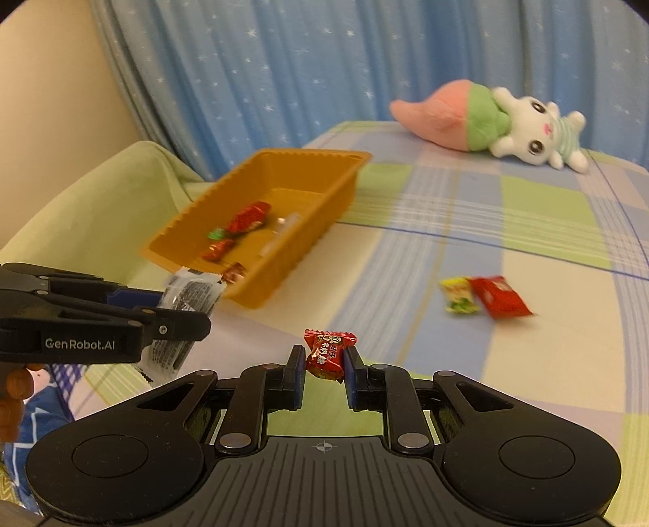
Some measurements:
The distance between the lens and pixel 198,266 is 402 millimetres.
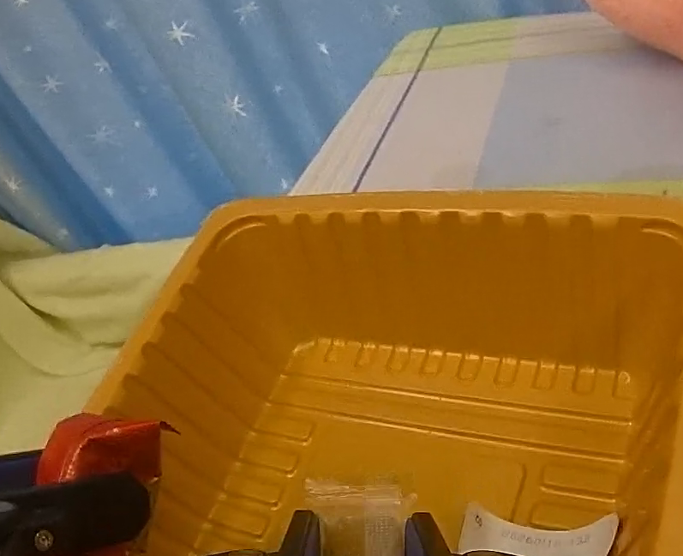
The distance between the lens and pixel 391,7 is 616 millimetres.
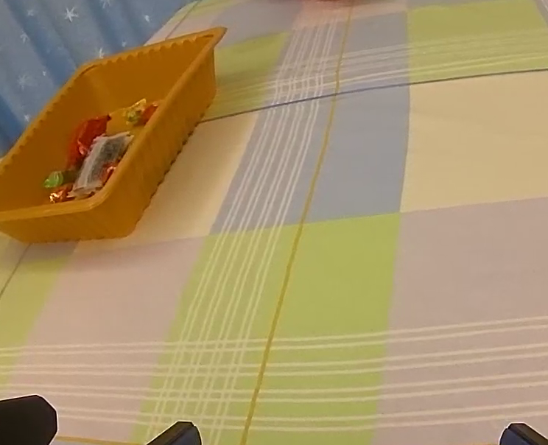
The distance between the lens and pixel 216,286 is 383 millimetres.
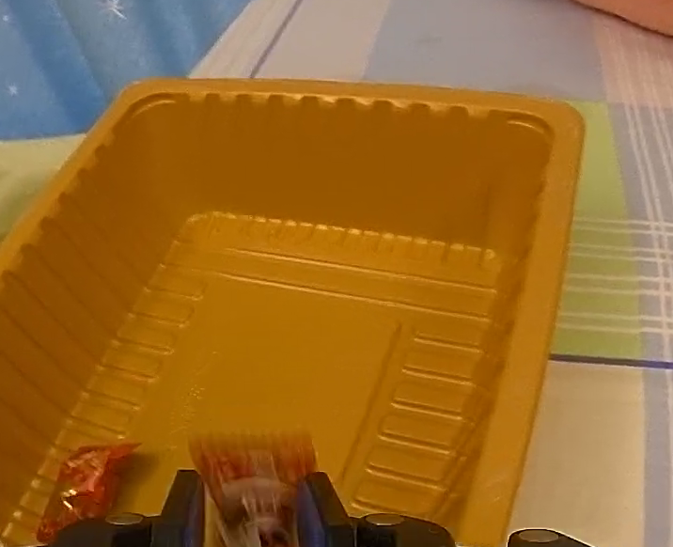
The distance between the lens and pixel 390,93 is 287 millimetres.
